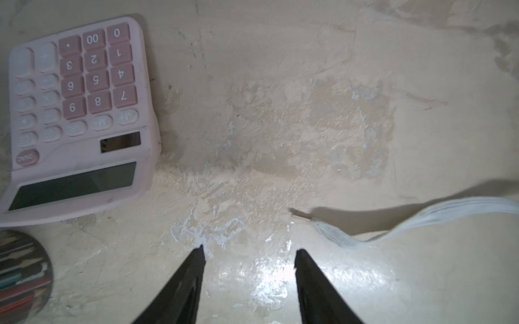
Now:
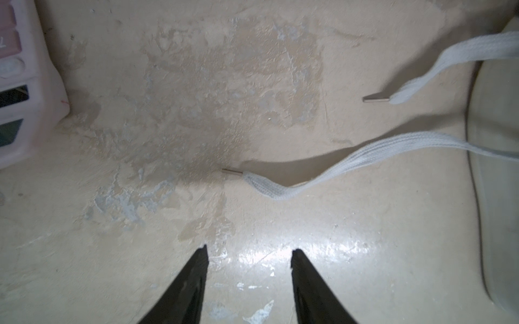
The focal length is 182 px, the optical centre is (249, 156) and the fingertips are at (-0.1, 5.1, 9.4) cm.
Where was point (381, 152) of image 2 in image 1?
[450, 212]
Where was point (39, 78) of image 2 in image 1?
[149, 127]
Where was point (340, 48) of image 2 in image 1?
[412, 110]
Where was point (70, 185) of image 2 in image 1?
[152, 214]
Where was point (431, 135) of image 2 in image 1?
[503, 201]
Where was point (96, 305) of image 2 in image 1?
out of view
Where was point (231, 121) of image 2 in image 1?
[302, 169]
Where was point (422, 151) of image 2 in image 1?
[493, 215]
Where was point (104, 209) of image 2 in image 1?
[178, 239]
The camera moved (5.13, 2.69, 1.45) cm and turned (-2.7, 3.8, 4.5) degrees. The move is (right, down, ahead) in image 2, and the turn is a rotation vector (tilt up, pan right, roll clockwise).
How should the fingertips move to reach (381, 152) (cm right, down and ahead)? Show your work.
In image 1: (450, 212)
Lens distortion: small
Corrected for the turn = (450, 212) rotated by (2.7, -3.8, -4.5) degrees = (426, 185)
Shift in x = 426 - 381 = 45 px
Pixels from centre = 426 - 249 = 177 px
Depth = (focal length * move right - pixels from centre * move ahead) / shift = (182 * 5.13 - 177 * 1.45) / 45 = (933.66 - 256.65) / 45 = 677.01 / 45 = 15.0 cm
Right of the camera = (x - centre x) * depth / focal length = (381 - 249) * 15.0 / 182 = 10.9 cm
Down from the camera = (y - centre y) * depth / focal length = (152 - 156) * 15.0 / 182 = -0.3 cm
Offset = (right, down, depth) - fingertips = (10.9, -0.3, 15.0) - (-0.1, 5.1, 9.4) = (11.0, -5.4, 5.6) cm
Would closing now pinch that exact spot? no
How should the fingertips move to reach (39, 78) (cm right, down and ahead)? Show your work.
In image 1: (149, 127)
Lens distortion: small
Corrected for the turn = (149, 127) rotated by (2.7, -3.8, -4.5) degrees = (129, 126)
Shift in x = 129 - 39 = 90 px
Pixels from centre = 129 - 249 = -120 px
Depth = (focal length * move right - pixels from centre * move ahead) / shift = (182 * 5.13 - (-120) * 1.45) / 90 = (933.66 - (-174)) / 90 = 1107.66 / 90 = 12.3 cm
Right of the camera ≈ -14.3 cm
Down from the camera ≈ -4.9 cm
Offset = (right, down, depth) - fingertips = (-14.3, -4.9, 12.3) - (-0.1, 5.1, 9.4) = (-14.2, -10.0, 2.9) cm
Would closing now pinch that exact spot? no
